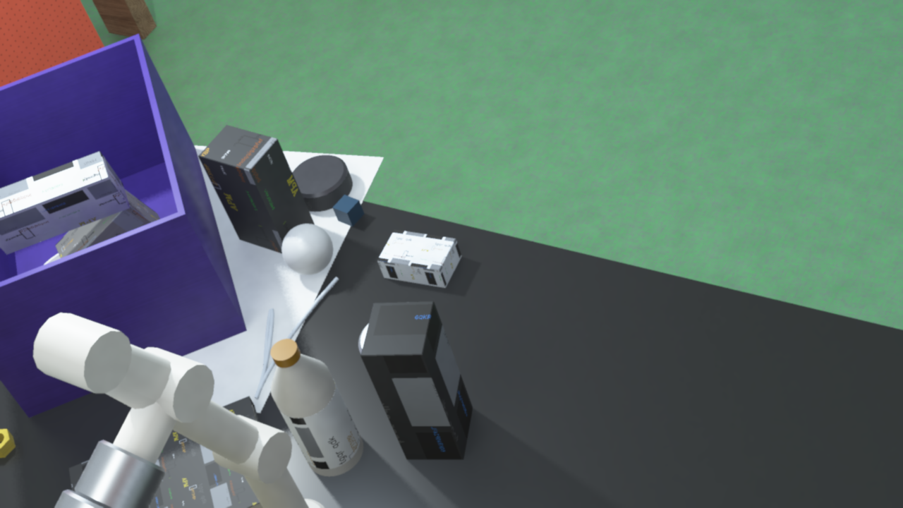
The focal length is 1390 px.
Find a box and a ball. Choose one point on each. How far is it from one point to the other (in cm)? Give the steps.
Box: at (420, 258), depth ≈ 176.6 cm
Ball: at (307, 249), depth ≈ 179.2 cm
Gap across the image ≈ 14.7 cm
Depth gap = 179.2 − 176.6 = 2.6 cm
Total distance = √(gap across the image² + depth gap²) = √(14.7² + 2.6²) = 14.9 cm
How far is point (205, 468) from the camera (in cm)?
163.2
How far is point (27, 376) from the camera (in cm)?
173.6
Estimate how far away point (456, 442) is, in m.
1.558
